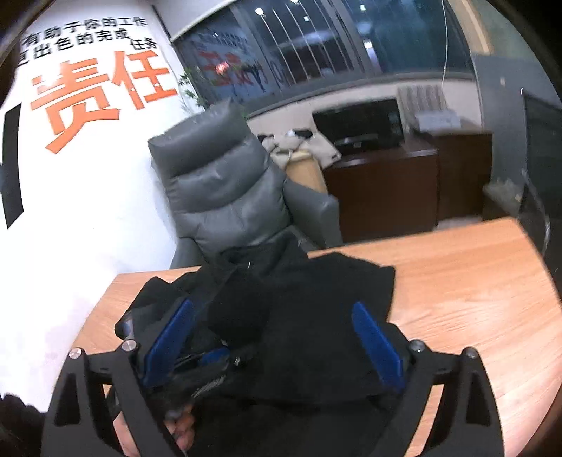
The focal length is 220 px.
Please determine how far apart the spot at x=277, y=216 and the grey leather armchair at x=218, y=183 are. (in meters) Format: JSON -> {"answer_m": 0.339}
The spot at x=343, y=161 to the spot at x=274, y=103, how far in meters? Format: JSON -> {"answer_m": 0.781}
